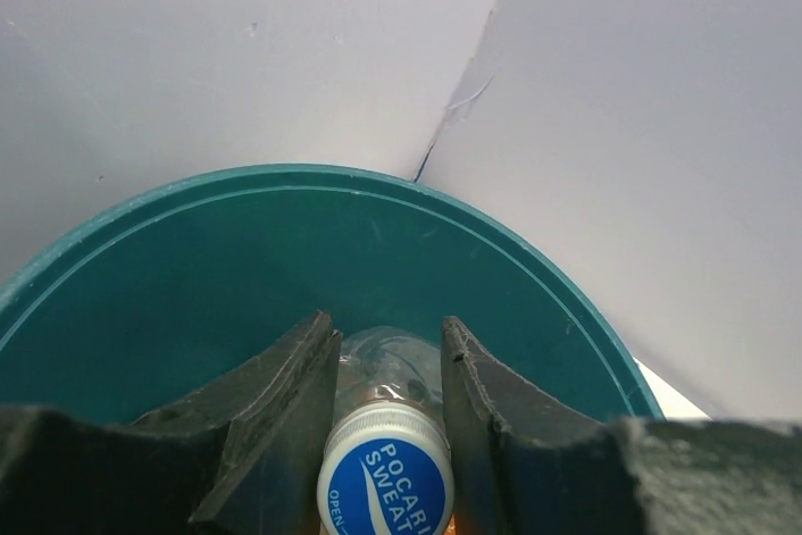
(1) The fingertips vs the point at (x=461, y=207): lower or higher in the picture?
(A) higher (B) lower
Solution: (B) lower
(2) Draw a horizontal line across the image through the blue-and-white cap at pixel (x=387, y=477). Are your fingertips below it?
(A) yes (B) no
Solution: (B) no
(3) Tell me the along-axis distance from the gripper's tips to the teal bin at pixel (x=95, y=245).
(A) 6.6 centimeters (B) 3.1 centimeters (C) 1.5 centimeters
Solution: (B) 3.1 centimeters
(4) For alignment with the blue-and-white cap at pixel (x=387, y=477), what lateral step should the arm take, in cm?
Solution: 0.3 centimeters right
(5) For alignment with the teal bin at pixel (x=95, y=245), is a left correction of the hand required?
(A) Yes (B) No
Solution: (A) Yes
